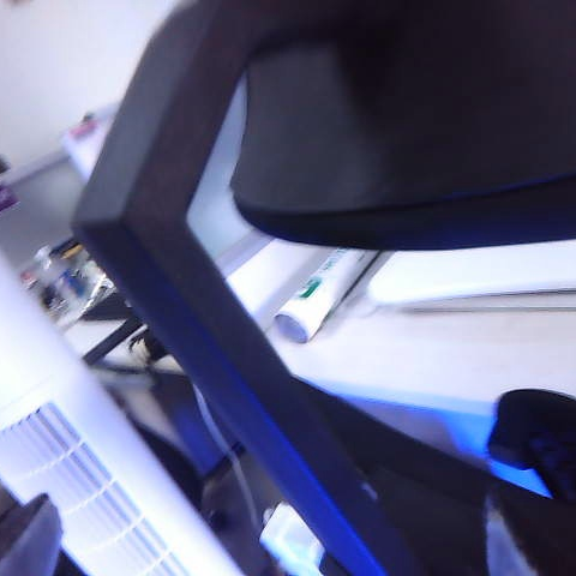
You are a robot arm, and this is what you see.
**Question:** What two moves in the plane normal to the approach direction would put the TCP in line with the post near (211, 325)?
**Answer:** left: 18 mm / up: 7 mm

**Question:** The post near (211, 325): how far in front of the fingers, along the direction the hand points?
(1) 19 mm (2) 41 mm
**Answer:** 2

